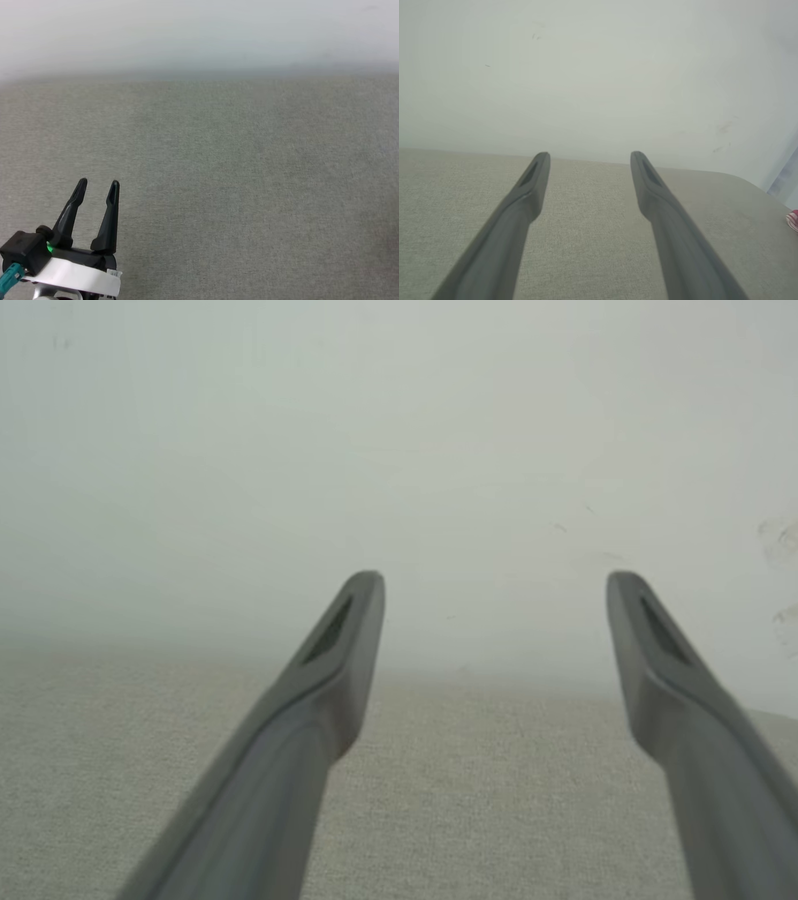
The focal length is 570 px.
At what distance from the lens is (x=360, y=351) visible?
51.5 cm

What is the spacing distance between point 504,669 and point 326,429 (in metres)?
0.329

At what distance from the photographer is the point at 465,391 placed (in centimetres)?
51.2

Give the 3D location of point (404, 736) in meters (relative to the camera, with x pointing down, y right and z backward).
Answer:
(0.100, 0.005, -0.430)

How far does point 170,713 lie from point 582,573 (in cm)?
39.7

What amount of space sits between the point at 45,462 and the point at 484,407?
0.471 m

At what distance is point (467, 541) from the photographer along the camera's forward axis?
1.932ft

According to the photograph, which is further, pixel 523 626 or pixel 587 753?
pixel 523 626

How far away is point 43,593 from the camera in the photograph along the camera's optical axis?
73.4 cm

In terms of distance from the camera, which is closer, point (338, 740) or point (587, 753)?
point (338, 740)

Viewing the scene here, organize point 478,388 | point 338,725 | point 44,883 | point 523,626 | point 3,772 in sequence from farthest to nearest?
point 523,626
point 478,388
point 3,772
point 44,883
point 338,725

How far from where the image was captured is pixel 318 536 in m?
0.620

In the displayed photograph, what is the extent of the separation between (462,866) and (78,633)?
605 mm

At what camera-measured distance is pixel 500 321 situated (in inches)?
18.67

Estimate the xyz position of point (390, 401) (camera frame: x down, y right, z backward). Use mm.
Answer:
(-189, -9, -532)

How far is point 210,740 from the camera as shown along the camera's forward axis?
43.1 cm

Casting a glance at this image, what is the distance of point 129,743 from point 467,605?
0.338 meters

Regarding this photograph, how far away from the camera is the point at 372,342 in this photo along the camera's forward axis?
20.04 inches

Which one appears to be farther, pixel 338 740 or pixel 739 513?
pixel 739 513

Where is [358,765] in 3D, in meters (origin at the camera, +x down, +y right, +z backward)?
(0.112, -0.026, -0.404)

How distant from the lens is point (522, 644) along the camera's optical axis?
636mm

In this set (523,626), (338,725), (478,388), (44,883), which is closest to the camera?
(338,725)

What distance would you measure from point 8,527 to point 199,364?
320mm
